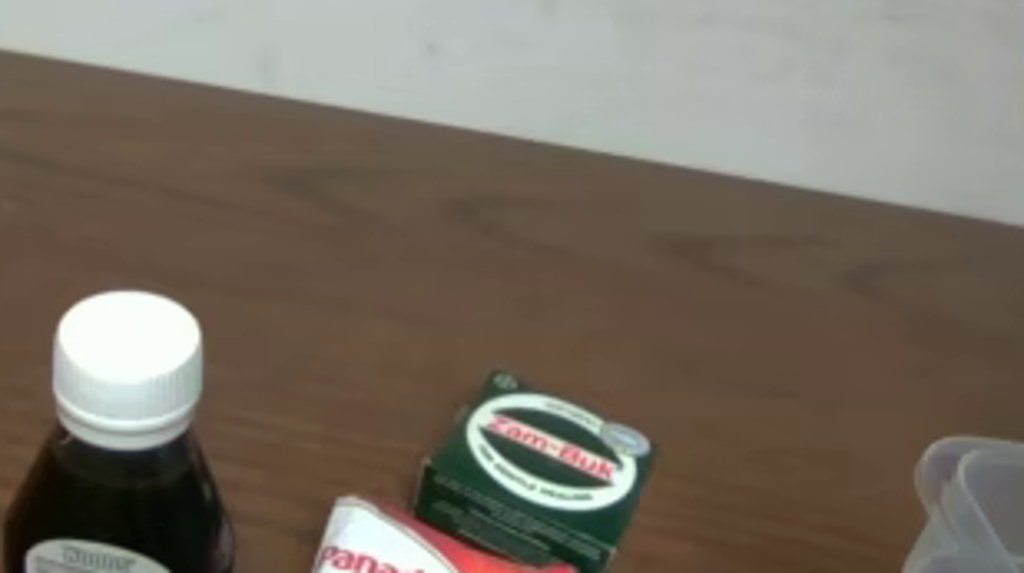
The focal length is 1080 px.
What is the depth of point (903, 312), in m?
0.522
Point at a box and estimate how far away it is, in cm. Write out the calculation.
Pixel: (531, 478)
Edge pixels: (448, 437), (627, 522)
Span in pixels = √((627 − 448)² + (522 − 437)²) = 198 px
Actual span ≈ 6.0 cm
Depth = focal length × actual span / span in pixels = 1080 × 6.0 / 198 = 32.7 cm
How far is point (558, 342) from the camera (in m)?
0.448
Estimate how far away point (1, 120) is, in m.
0.532
